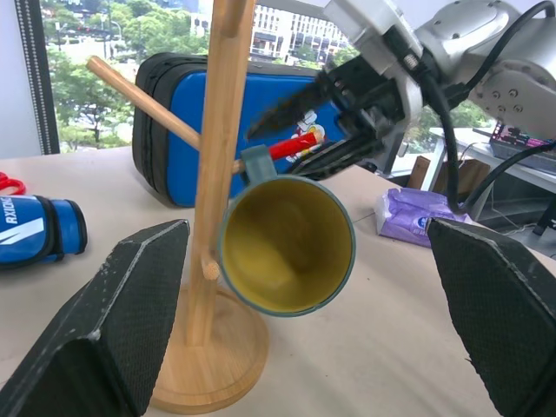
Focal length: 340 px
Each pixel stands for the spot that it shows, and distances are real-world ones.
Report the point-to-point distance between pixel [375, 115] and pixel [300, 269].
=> 121 mm.
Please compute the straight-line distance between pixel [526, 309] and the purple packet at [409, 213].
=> 470 mm.
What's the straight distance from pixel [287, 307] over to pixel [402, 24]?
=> 180 mm.
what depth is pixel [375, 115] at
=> 242 mm.
